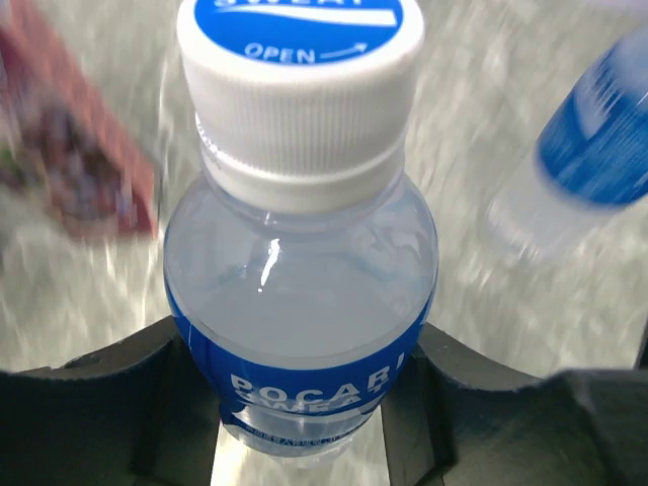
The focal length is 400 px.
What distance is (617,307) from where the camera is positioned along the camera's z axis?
11.48 inches

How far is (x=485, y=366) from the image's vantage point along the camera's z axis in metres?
0.08

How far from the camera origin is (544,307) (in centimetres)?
29.3

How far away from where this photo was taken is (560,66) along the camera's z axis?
0.39 metres

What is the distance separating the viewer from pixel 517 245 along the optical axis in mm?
291

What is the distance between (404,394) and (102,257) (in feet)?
0.96

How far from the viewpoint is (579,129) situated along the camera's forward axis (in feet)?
0.64

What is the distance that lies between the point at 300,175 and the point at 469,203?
0.30 meters

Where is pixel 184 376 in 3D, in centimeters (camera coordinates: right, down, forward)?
(-3.2, 3.0, 9.1)

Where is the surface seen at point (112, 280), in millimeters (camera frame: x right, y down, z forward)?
(-162, 27, 305)

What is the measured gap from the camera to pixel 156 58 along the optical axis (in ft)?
1.31

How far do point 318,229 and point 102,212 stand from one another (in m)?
0.26

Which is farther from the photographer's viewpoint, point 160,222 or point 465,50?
point 465,50

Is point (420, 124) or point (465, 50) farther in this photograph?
point (465, 50)

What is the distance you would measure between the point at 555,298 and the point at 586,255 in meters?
0.05

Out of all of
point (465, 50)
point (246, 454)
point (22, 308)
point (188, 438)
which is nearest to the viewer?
point (188, 438)

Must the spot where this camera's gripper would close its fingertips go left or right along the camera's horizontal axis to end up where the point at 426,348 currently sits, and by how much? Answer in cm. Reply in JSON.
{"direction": "right", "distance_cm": 2.9}

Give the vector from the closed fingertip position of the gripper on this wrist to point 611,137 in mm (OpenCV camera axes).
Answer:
(140, -68, 33)

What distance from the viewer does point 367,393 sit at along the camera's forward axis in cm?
8.3

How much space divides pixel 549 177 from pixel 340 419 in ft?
0.66

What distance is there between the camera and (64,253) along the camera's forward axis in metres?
0.32

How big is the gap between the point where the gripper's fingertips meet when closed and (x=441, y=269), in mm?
184

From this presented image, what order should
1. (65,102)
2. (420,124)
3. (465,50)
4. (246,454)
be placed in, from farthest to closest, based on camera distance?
(465,50)
(420,124)
(246,454)
(65,102)

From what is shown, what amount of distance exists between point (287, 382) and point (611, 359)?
297mm

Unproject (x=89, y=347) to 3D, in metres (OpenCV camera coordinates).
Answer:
(-0.169, 0.074, 0.285)

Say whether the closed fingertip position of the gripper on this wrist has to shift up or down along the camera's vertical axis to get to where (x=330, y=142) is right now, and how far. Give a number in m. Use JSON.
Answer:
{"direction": "up", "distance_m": 0.032}

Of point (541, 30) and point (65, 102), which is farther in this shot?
point (541, 30)
